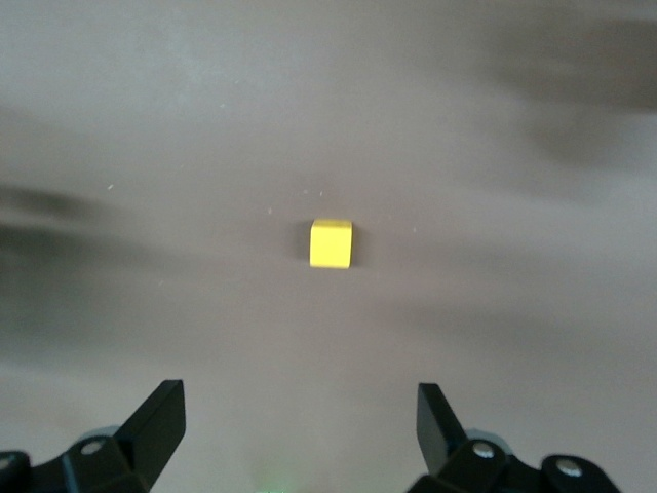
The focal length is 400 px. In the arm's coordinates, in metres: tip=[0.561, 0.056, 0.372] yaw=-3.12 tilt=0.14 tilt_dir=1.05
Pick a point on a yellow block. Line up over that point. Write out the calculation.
Yellow block: pixel (330, 233)
Going straight down, the gripper lands at: (338, 235)
Gap right in the image ≈ -0.011 m
Gap up in the image ≈ 0.002 m
Image right, in the arm's axes = (cos(yaw), sin(yaw)) = (cos(-3.12), sin(-3.12)) = (-1.000, -0.022)
Image up, in the arm's axes = (-sin(yaw), cos(yaw)) = (0.022, -1.000)
Move = gap right * image right + gap up * image up = -0.011 * (-1.000, -0.022) + 0.002 * (0.022, -1.000) = (0.011, -0.002) m
Goal = tip + move = (0.561, 0.056) + (0.011, -0.002) = (0.572, 0.054) m
Distance to move = sqrt(0.011^2 + (-0.002)^2) = 0.011 m
Already lined up (within 0.02 m)? 0.011 < 0.02, so yes
